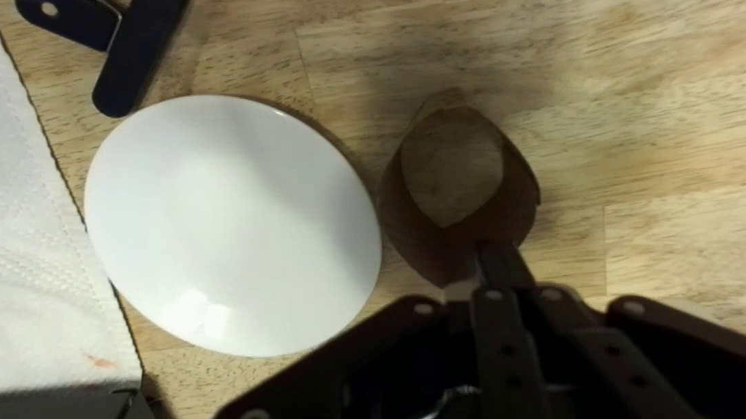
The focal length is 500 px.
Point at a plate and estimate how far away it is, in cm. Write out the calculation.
Pixel: (230, 225)
Edge pixels: (99, 149), (366, 301)
Apparent size = √((366 − 99)² + (301 − 149)²) = 307 px
Actual size ≈ 17.1 cm
Distance = focal length × actual size / apparent size = 500 × 17.1 / 307 = 27.9 cm
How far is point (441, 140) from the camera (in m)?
0.278
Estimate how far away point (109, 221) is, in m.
0.291
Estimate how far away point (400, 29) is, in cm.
25.4
